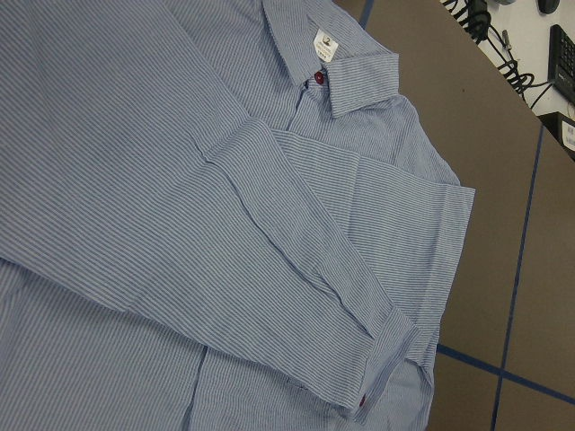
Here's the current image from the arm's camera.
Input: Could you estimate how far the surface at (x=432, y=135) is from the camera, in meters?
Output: 0.500 m
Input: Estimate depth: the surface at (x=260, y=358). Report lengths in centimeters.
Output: 33.5 cm
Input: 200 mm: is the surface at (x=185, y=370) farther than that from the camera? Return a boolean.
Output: true
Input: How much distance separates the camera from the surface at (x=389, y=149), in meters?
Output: 0.453 m
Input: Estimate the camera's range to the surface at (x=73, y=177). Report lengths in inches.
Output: 10.3 in
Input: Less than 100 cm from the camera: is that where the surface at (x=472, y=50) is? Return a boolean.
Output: true
